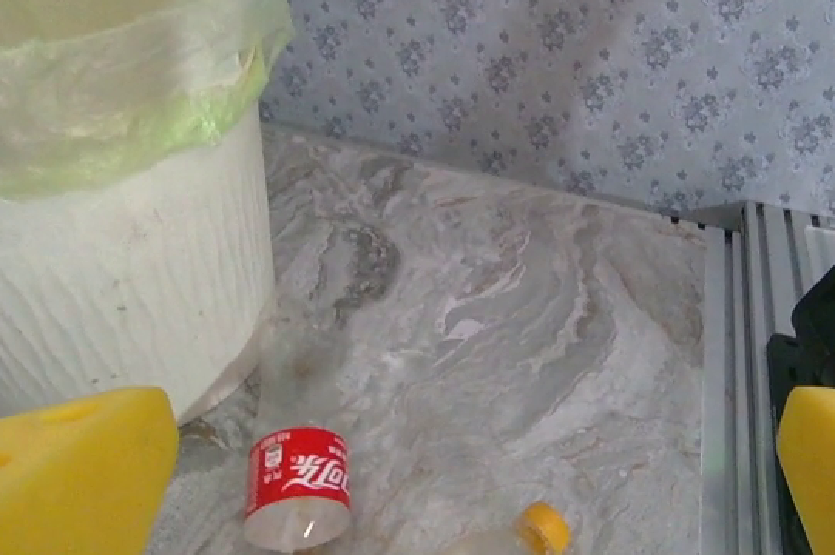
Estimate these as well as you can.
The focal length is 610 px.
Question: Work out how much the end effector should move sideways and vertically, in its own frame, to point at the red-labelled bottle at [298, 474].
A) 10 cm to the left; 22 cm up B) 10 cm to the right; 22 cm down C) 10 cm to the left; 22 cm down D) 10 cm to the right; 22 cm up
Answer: C

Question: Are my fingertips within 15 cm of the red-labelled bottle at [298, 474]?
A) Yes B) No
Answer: B

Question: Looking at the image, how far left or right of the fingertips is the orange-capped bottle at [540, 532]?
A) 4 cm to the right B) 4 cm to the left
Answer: A

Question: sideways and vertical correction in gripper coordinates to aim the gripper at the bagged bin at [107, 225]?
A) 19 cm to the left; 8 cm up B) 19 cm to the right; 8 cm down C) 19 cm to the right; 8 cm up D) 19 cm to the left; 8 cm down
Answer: D

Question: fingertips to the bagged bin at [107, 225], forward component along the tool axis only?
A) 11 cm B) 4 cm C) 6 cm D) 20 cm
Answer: D

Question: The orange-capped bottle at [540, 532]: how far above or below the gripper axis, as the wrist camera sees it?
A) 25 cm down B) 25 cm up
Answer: A

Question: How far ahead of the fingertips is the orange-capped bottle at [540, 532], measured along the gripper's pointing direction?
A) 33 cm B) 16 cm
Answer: B

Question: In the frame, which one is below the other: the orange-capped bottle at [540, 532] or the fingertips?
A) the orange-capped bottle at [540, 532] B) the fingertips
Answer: A

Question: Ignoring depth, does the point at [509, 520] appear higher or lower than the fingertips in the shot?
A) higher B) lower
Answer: B

